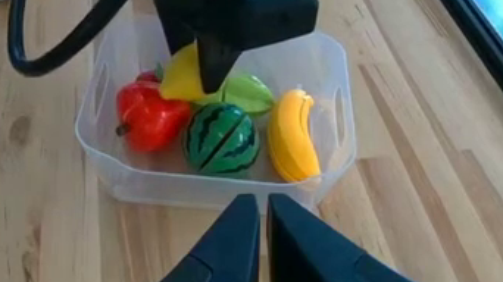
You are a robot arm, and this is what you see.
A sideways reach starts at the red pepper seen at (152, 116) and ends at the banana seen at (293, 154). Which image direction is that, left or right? right
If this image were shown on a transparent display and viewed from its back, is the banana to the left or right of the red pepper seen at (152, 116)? left
